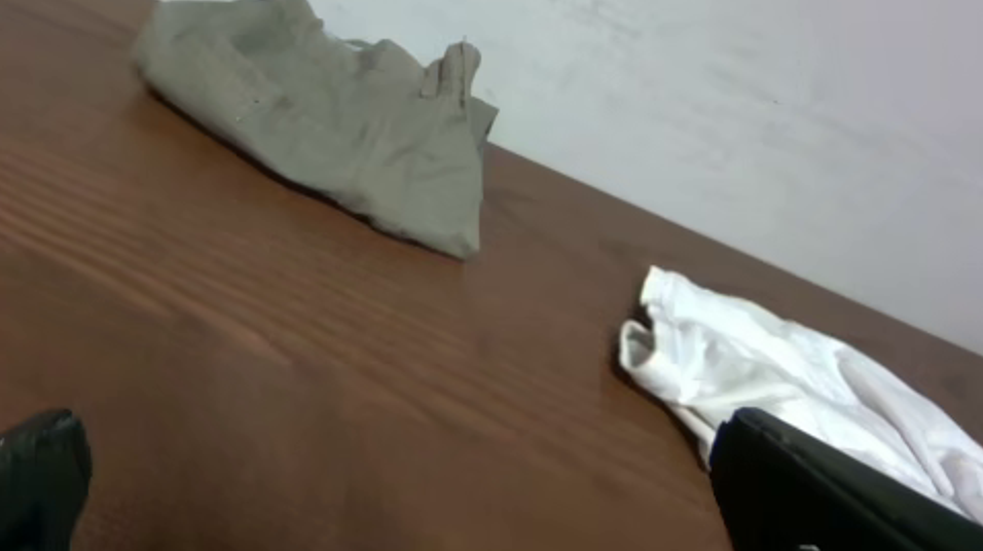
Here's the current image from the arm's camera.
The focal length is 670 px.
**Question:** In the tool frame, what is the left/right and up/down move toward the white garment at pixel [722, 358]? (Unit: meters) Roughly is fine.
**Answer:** 0.20 meters right / 0.19 meters down

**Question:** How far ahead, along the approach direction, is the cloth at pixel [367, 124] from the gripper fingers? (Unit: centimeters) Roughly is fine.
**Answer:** 37 centimeters

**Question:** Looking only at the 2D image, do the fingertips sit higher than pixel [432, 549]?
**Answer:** yes

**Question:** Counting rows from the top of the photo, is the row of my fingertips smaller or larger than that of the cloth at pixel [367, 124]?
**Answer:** larger

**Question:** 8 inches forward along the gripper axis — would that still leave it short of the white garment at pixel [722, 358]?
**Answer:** yes

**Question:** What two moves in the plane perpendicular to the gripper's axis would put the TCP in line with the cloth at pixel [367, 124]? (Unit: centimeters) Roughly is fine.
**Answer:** 3 centimeters left / 8 centimeters down

